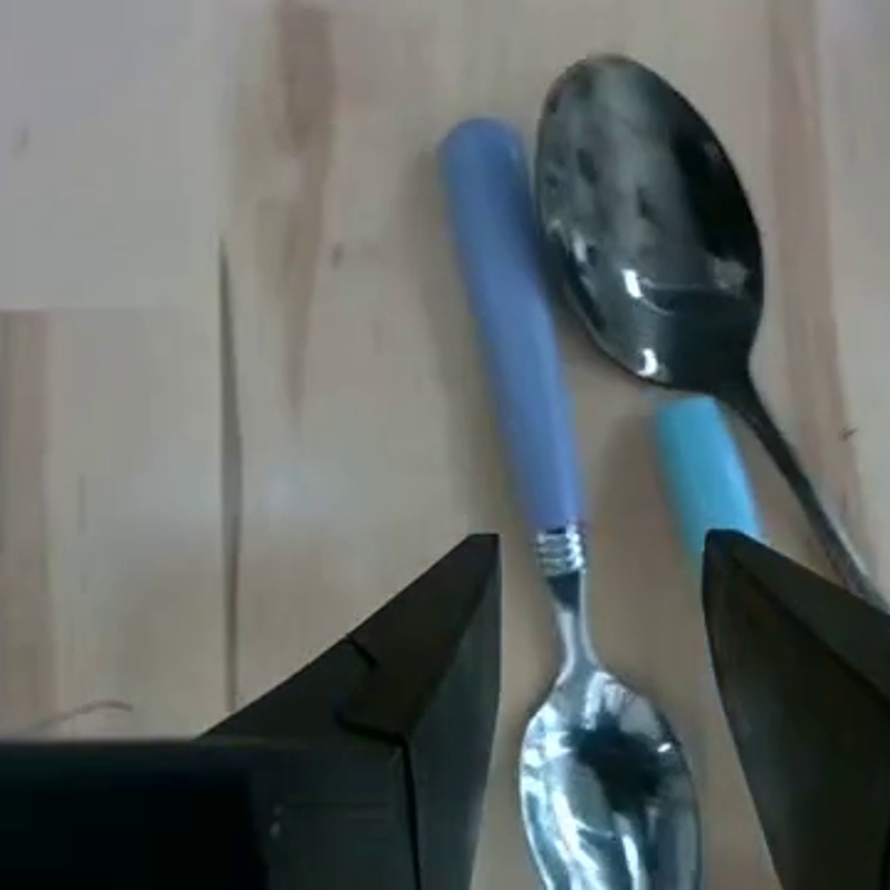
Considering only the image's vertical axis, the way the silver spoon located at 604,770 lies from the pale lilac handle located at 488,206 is down.
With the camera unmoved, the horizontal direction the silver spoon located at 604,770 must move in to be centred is left.
